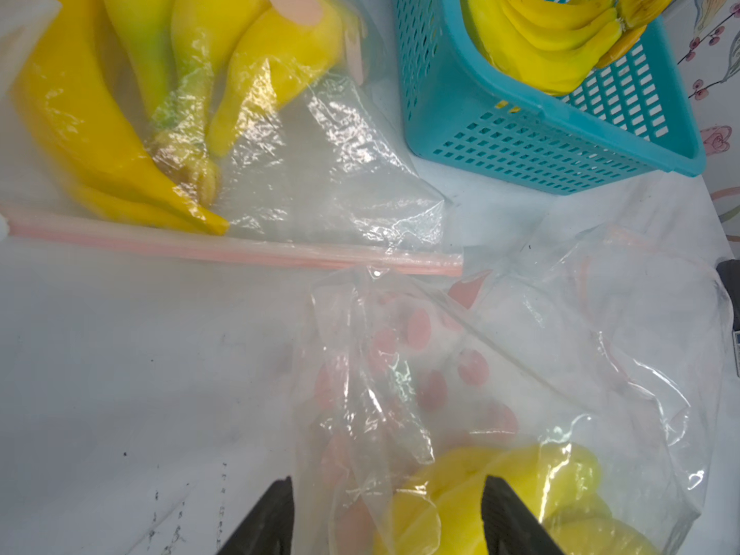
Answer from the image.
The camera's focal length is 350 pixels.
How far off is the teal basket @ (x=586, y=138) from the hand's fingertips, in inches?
8.8 inches.
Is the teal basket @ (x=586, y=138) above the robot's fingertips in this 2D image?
Yes.
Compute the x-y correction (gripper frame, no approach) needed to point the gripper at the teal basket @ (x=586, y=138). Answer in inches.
4.8 inches to the right, then 3.0 inches up.
